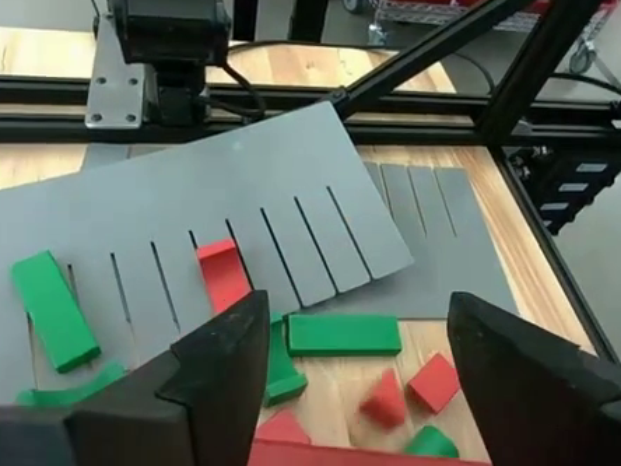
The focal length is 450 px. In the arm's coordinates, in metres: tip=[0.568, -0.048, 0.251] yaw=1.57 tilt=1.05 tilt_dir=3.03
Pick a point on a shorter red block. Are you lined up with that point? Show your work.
Shorter red block: at (381, 407)
Spot straight below the gripper: below the picture
Error right in the picture: about 0.082 m
Error up in the picture: about 0.058 m
Picture right, in the arm's axes = (cos(yaw), sin(yaw)) = (cos(1.57), sin(1.57)) = (0.001, 1.000)
Picture up, in the arm's axes = (-sin(yaw), cos(yaw)) = (-1.000, 0.001)
Move = error right * picture right + error up * picture up = 0.082 * (0.001, 1.000) + 0.058 * (-1.000, 0.001) = (-0.058, 0.082) m
New position = tip + move = (0.568, -0.048) + (-0.058, 0.082) = (0.510, 0.034) m
Length of the move = sqrt((-0.058)^2 + 0.082^2) = 0.100 m
Lined up (within 0.02 m)? 0.100 >= 0.02, so no
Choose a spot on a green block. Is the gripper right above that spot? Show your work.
Green block: at (49, 300)
Spot straight below the gripper: below the picture
Error right in the picture: about -0.165 m
Error up in the picture: about 0.112 m
Picture right, in the arm's axes = (cos(yaw), sin(yaw)) = (cos(1.57), sin(1.57)) = (0.001, 1.000)
Picture up, in the arm's axes = (-sin(yaw), cos(yaw)) = (-1.000, 0.001)
Move = error right * picture right + error up * picture up = -0.165 * (0.001, 1.000) + 0.112 * (-1.000, 0.001) = (-0.112, -0.165) m
New position = tip + move = (0.568, -0.048) + (-0.112, -0.165) = (0.456, -0.213) m
Length of the move = sqrt((-0.112)^2 + (-0.165)^2) = 0.199 m
Lined up (within 0.02 m)? 0.199 >= 0.02, so no
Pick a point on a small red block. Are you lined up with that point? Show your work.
Small red block: at (434, 386)
Spot straight below the gripper: below the picture
Error right in the picture: about 0.123 m
Error up in the picture: about 0.074 m
Picture right, in the arm's axes = (cos(yaw), sin(yaw)) = (cos(1.57), sin(1.57)) = (0.001, 1.000)
Picture up, in the arm's axes = (-sin(yaw), cos(yaw)) = (-1.000, 0.001)
Move = error right * picture right + error up * picture up = 0.123 * (0.001, 1.000) + 0.074 * (-1.000, 0.001) = (-0.074, 0.123) m
New position = tip + move = (0.568, -0.048) + (-0.074, 0.123) = (0.494, 0.075) m
Length of the move = sqrt((-0.074)^2 + 0.123^2) = 0.144 m
Lined up (within 0.02 m)? 0.144 >= 0.02, so no
